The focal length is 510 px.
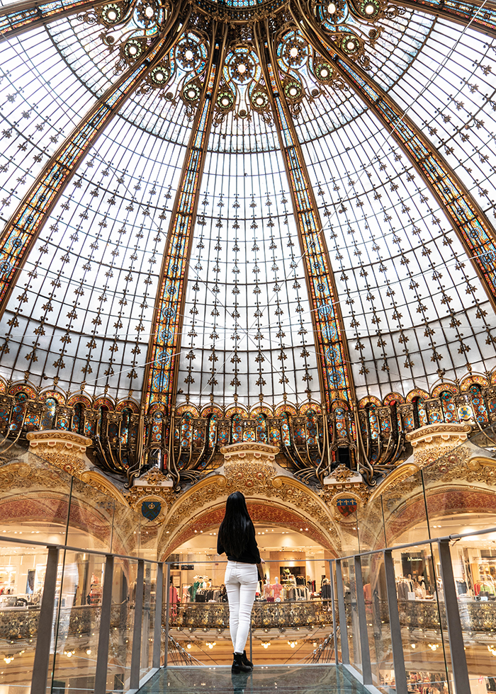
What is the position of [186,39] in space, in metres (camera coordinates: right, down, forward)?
(-2.42, -12.01, 19.78)

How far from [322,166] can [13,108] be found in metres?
12.2

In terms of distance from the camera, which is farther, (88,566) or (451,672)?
(88,566)

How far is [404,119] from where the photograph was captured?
65.0ft

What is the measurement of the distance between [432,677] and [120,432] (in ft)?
63.6

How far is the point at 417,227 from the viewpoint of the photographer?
69.3 feet

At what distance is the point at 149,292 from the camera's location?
2286cm

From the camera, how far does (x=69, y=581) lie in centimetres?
390

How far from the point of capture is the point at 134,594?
19.1 feet

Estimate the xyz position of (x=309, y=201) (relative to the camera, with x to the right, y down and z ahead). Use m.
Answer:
(2.69, -6.40, 22.30)

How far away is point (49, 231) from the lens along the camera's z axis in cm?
2048

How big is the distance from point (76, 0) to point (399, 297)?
16221 millimetres

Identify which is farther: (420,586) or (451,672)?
(420,586)

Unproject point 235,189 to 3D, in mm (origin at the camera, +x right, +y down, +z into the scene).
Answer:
(-559, -7105, 22859)

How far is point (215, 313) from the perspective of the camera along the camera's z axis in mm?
23594

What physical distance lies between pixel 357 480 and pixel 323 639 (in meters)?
12.9

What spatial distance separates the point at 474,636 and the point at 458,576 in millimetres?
361

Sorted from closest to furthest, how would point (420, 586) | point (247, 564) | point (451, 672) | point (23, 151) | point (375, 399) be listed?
point (451, 672) < point (420, 586) < point (247, 564) < point (23, 151) < point (375, 399)

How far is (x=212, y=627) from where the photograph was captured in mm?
9062

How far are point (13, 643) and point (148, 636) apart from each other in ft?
11.2

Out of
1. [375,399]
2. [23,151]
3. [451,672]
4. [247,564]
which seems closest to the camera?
[451,672]

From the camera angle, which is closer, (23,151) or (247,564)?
(247,564)

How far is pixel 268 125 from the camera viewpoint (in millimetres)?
21641
